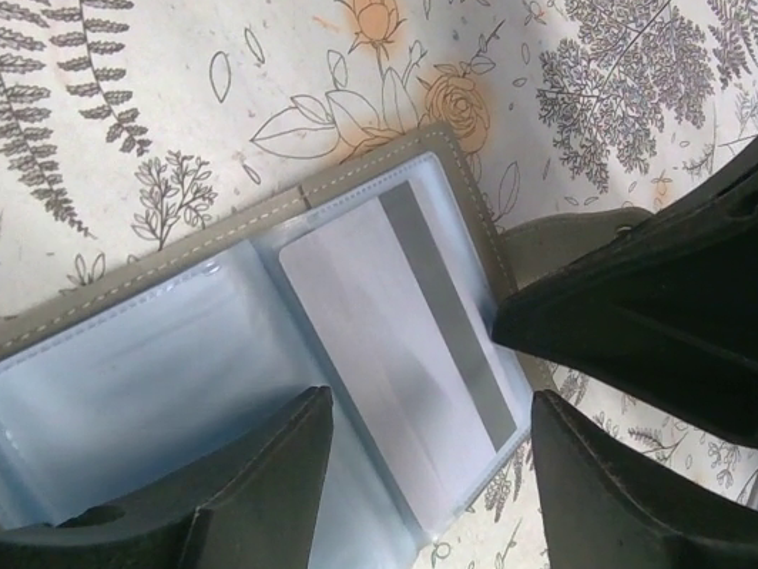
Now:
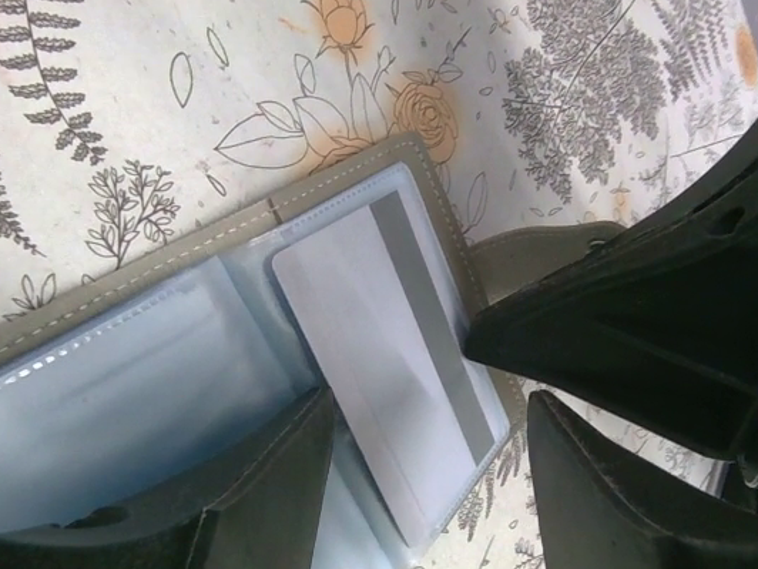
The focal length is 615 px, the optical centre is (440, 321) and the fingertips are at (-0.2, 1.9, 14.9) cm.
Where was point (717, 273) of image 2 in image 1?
[741, 259]
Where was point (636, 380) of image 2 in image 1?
[662, 365]
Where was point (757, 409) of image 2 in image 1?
out of view
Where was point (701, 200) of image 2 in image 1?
[727, 183]
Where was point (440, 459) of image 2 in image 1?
[460, 444]
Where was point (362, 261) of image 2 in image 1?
[380, 248]
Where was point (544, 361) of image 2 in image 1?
[570, 346]
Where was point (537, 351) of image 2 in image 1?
[563, 336]
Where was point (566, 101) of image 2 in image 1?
[604, 91]
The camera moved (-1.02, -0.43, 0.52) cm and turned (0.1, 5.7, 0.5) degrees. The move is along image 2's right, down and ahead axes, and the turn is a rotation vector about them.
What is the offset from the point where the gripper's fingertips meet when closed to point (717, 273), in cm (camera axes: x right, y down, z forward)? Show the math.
Match in image 1: (741, 259)
Lens distortion: small
Corrected for the turn = (741, 259) rotated by (-0.1, -5.7, -0.5) degrees = (668, 260)
Disparity in x = 668 − 717 = -49 px
Pixels from centre = 668 − 440 = 228 px
Depth = (focal length × move right − pixels from centre × move ahead) ÷ disparity = (615 × (-1.02) − 228 × 0.52) ÷ (-49) = (-627.3 − 118.56) ÷ (-49) = -745.86 ÷ (-49) = 15.2 cm
Right of the camera = (x − centre x) × depth ÷ focal length = (717 − 440) × 15.2 ÷ 615 = 6.8 cm
Down from the camera = (y − centre y) × depth ÷ focal length = (273 − 321) × 15.2 ÷ 615 = -1.2 cm
From the fingertips = (right, down, depth) − fingertips = (6.8, -1.2, 15.2) − (-0.2, 1.9, 14.9) = (7.0, -3.1, 0.3) cm
Between the fingers? no
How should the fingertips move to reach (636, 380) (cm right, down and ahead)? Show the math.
Match in image 1: (662, 365)
Lens distortion: small
Corrected for the turn = (662, 365) rotated by (-0.1, -5.7, -0.5) degrees = (595, 363)
Disparity in x = 595 − 636 = -41 px
Pixels from centre = 595 − 440 = 155 px
Depth = (focal length × move right − pixels from centre × move ahead) ÷ disparity = (615 × (-1.02) − 155 × 0.52) ÷ (-41) = (-627.3 − 80.6) ÷ (-41) = -707.9 ÷ (-41) = 17.3 cm
Right of the camera = (x − centre x) × depth ÷ focal length = (636 − 440) × 17.3 ÷ 615 = 5.5 cm
Down from the camera = (y − centre y) × depth ÷ focal length = (380 − 321) × 17.3 ÷ 615 = 1.7 cm
From the fingertips = (right, down, depth) − fingertips = (5.5, 1.7, 17.3) − (-0.2, 1.9, 14.9) = (5.7, -0.2, 2.4) cm
Between the fingers? no
